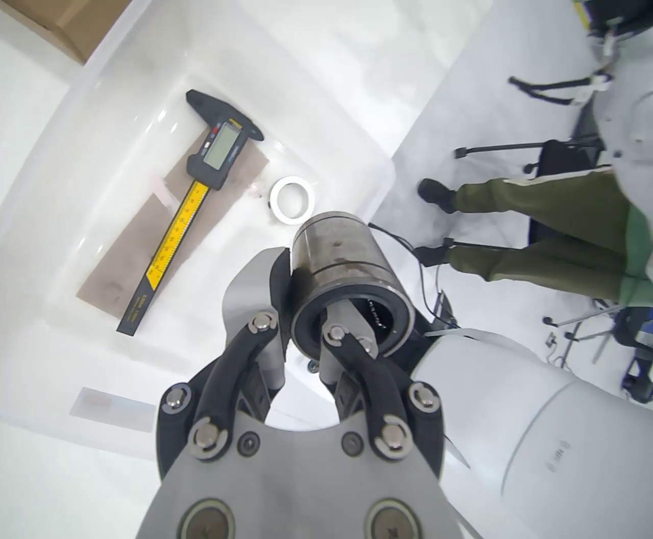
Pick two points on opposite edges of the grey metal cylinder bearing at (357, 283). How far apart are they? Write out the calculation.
Physical span ≈ 4.9 cm
Opposite edges: (292, 288), (398, 280)
Apparent span = √((398 − 292)² + (288 − 280)²) = 106 px
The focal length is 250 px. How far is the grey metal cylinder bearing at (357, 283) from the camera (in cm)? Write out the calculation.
Distance = focal length × physical span ÷ apparent span = 250 × 4.9 ÷ 106 = 11.6 cm
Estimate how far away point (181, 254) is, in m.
0.238
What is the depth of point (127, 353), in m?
0.239
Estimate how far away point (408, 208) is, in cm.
121.3
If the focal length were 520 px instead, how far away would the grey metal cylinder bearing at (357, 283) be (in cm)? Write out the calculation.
Distance = focal length × physical span ÷ apparent span = 520 × 4.9 ÷ 106 = 24.0 cm
